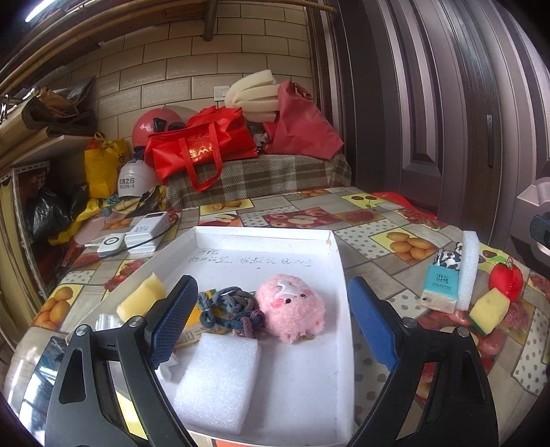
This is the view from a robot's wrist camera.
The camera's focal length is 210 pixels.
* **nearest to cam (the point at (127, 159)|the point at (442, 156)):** the point at (442, 156)
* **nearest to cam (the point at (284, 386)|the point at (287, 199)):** the point at (284, 386)
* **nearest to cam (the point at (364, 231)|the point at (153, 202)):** the point at (364, 231)
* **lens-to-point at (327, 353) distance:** 163 mm
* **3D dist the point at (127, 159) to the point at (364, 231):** 985 mm
